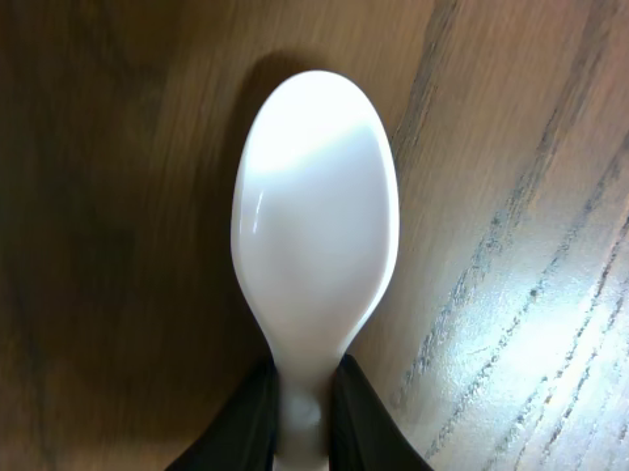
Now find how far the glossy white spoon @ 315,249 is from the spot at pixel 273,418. 3.2 centimeters
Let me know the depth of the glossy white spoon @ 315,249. Somewhere near 8.5 centimeters.
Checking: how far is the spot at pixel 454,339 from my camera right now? The camera is 9.3 centimeters from the spot at pixel 454,339.
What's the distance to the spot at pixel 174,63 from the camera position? About 8.6 centimeters from the camera.
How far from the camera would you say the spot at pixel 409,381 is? That's 9.6 centimeters.
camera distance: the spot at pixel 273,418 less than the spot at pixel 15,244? yep
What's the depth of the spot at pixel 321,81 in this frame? Around 8.0 centimeters.
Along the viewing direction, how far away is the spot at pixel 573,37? Its depth is about 8.1 centimeters.
